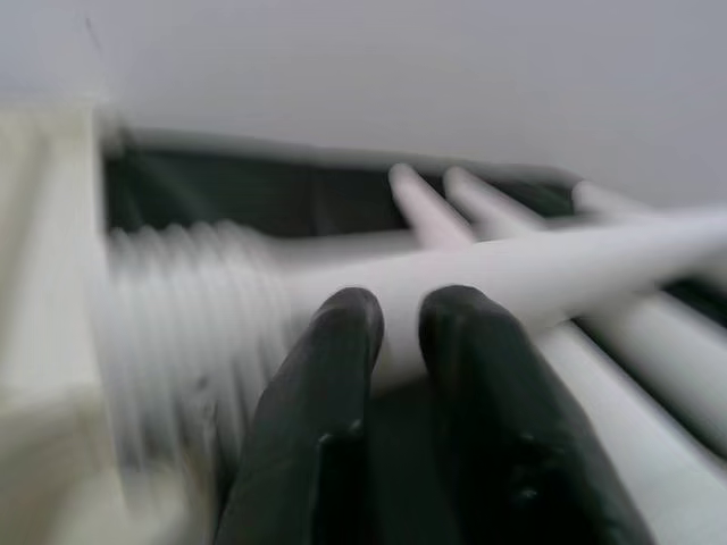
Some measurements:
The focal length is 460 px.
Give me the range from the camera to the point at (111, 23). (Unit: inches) 15.3 inches
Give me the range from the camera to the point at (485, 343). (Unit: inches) 2.7 inches
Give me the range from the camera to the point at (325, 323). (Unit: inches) 3.0 inches
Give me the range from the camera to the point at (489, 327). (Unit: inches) 2.8 inches
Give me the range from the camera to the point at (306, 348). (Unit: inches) 2.8 inches
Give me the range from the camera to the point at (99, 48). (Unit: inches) 15.6 inches
